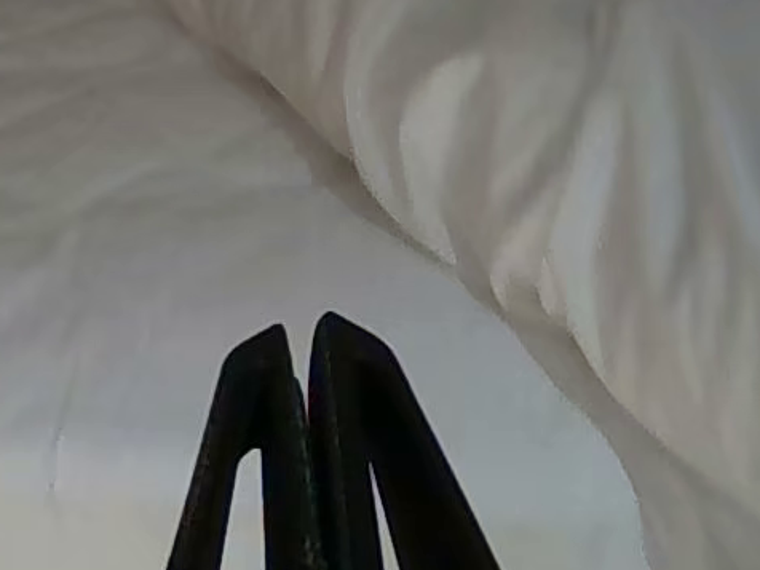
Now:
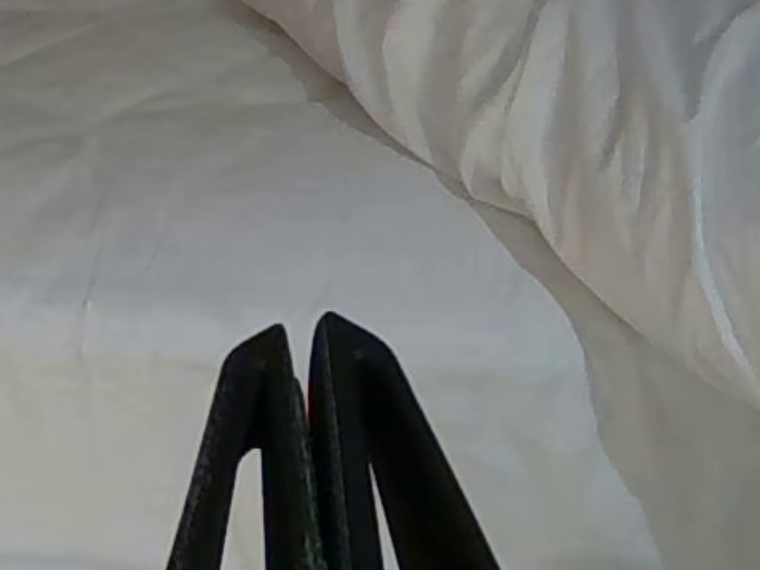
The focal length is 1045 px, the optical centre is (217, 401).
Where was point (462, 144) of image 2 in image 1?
[494, 252]
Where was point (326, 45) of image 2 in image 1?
[334, 125]
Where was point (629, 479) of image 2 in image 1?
out of view
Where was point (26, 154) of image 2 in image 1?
out of view
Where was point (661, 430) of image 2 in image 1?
out of view
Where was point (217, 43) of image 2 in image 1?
[213, 112]
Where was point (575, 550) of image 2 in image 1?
out of view
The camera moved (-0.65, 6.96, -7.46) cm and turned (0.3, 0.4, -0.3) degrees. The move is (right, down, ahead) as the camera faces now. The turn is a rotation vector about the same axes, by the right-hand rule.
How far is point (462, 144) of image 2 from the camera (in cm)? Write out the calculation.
Match in image 1: (494, 252)
Lens distortion: small
With the camera's turn undone = (494, 252) rotated by (-0.3, -0.4, 0.3) degrees = (487, 259)
Parallax in y = 259 - 144 = 115 px
Pixels from centre = 259 - 401 = -142 px
Depth = (focal length * move down - pixels from centre * move ahead) / parallax = (1045 * 6.96 - (-142) * (-7.46)) / 115 = (7273.2 - 1059.32) / 115 = 6213.88 / 115 = 54.0 cm
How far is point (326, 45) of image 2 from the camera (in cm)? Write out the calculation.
Match in image 1: (334, 125)
Lens distortion: small
With the camera's turn undone = (334, 125) rotated by (-0.3, -0.4, 0.3) degrees = (328, 132)
Parallax in y = 132 - 45 = 87 px
Pixels from centre = 132 - 401 = -269 px
Depth = (focal length * move down - pixels from centre * move ahead) / parallax = (1045 * 6.96 - (-269) * (-7.46)) / 87 = (7273.2 - 2006.74) / 87 = 5266.46 / 87 = 60.5 cm
